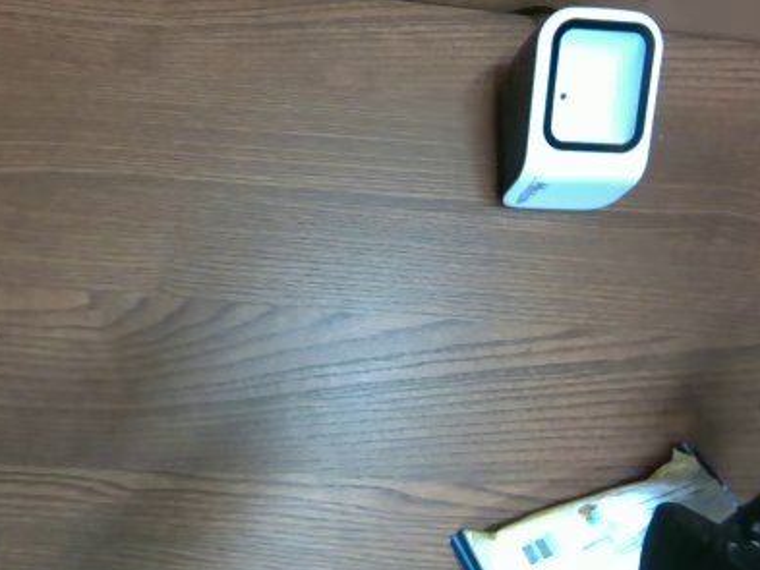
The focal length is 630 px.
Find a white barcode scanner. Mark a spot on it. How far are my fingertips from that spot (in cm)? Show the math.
Where the fingertips would meet: at (295, 538), depth ≈ 9.5 cm
White barcode scanner: at (579, 89), depth ≈ 41.8 cm
Forward = object depth − fingertip depth = 41.8 − 9.5 = 32.3 cm
Right of the fingertips ≈ 18.6 cm
Down from the fingertips ≈ -18.6 cm
Straight-line distance = √(forward² + right² + down²) = √(32.3² + 18.6² + (-18.6)²) = 41.7 cm
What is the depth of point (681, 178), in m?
0.505
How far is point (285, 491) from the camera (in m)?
0.443
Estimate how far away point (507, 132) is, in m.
0.472
